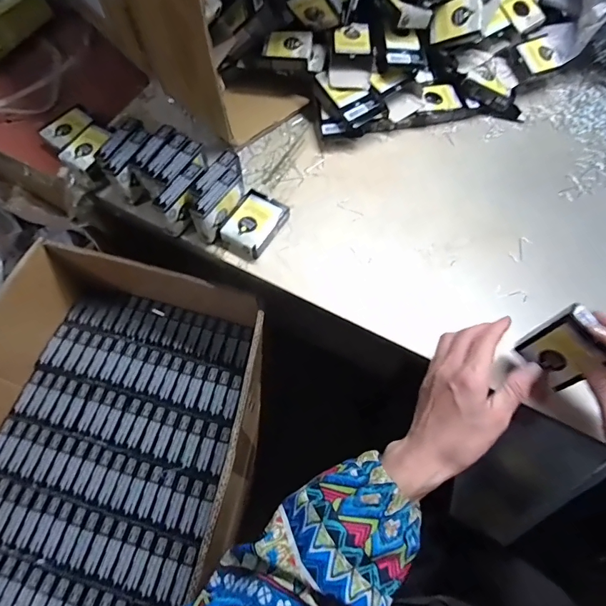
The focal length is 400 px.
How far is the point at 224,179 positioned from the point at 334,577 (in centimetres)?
39.1

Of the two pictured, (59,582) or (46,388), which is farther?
(46,388)

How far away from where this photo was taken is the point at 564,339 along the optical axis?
13.93 inches

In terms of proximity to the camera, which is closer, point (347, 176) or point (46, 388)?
point (347, 176)

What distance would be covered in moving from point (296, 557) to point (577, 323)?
0.960ft

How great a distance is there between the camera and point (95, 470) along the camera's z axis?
1.776 feet

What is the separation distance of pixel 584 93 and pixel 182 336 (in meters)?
0.677

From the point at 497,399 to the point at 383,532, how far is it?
0.460 feet

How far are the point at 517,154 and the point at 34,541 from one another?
0.787m

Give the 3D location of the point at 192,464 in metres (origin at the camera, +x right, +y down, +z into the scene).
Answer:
(-0.147, 0.216, 0.540)

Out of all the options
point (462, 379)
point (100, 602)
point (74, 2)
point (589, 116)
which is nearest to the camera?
point (462, 379)

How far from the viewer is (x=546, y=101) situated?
0.571m

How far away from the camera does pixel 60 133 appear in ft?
1.814

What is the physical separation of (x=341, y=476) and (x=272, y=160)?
39.9cm

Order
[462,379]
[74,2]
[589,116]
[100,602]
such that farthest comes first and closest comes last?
[74,2] > [589,116] > [100,602] > [462,379]

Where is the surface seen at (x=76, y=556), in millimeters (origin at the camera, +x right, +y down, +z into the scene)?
(-277, 310, 495)

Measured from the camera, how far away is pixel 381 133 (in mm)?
553

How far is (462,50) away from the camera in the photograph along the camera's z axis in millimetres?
548

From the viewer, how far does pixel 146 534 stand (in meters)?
0.509

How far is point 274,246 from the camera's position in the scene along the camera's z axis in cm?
48.1

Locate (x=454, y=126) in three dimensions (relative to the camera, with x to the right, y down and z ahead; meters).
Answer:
(0.203, -0.237, 0.544)

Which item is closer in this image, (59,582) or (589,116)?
(59,582)

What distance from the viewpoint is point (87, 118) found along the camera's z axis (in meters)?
0.569
